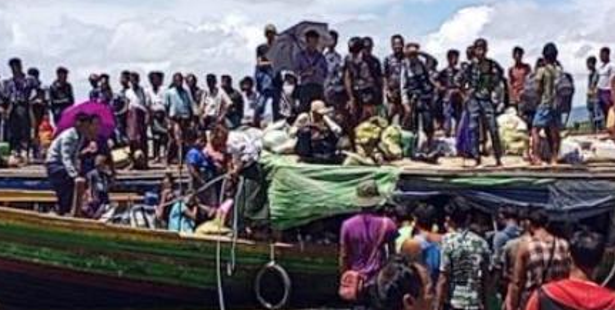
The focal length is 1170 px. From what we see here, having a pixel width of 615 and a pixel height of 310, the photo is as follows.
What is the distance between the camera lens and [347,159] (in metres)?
14.8

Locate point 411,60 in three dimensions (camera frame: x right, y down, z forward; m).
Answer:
(1.52, -1.37, 17.06)

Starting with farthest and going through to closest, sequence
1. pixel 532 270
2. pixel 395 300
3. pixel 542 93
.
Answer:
pixel 542 93 > pixel 532 270 > pixel 395 300

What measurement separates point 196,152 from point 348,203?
2446 mm

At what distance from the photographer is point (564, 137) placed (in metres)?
17.3

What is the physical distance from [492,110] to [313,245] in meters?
3.86

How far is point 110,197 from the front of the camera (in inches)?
639

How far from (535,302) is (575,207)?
983 cm

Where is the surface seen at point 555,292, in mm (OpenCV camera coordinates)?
(1117, 616, 5238)

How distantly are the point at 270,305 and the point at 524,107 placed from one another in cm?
497

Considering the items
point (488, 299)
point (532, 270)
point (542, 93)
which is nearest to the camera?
point (532, 270)

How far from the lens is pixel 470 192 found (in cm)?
1468

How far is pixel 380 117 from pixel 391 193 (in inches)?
93.1

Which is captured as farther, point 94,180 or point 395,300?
point 94,180

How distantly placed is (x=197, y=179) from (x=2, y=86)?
596 cm

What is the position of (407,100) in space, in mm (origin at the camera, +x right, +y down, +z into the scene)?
(1440, -781, 16889)

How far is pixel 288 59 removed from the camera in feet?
55.3

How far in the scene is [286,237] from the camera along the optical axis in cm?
1393

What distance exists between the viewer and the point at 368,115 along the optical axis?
16199 millimetres

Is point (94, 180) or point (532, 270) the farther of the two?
point (94, 180)

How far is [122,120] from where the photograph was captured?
19.5 m

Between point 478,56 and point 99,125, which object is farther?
point 478,56

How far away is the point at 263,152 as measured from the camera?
14198 mm
